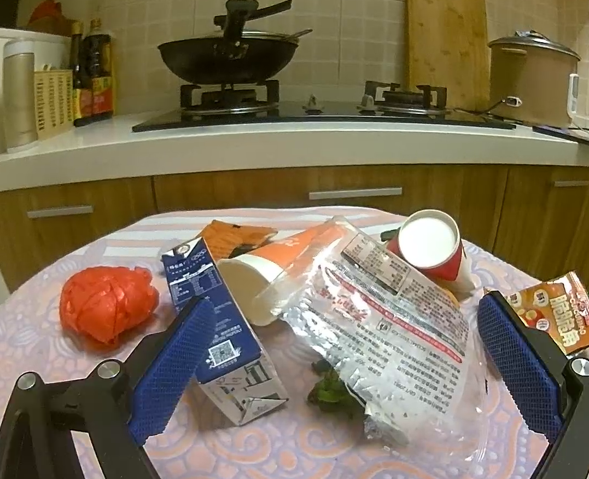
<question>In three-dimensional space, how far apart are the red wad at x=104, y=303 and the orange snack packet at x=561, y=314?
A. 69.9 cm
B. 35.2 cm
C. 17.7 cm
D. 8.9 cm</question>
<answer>B</answer>
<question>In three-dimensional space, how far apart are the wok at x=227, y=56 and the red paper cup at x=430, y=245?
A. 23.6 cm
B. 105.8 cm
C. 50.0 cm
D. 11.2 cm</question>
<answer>C</answer>
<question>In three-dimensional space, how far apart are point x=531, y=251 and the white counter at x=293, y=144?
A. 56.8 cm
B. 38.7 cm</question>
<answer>A</answer>
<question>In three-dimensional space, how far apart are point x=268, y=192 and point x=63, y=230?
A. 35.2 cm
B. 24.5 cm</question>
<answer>A</answer>
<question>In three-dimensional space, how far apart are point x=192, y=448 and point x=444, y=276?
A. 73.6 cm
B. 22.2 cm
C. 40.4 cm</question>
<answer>B</answer>
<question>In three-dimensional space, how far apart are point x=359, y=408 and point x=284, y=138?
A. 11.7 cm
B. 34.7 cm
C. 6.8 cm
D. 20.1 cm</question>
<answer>B</answer>
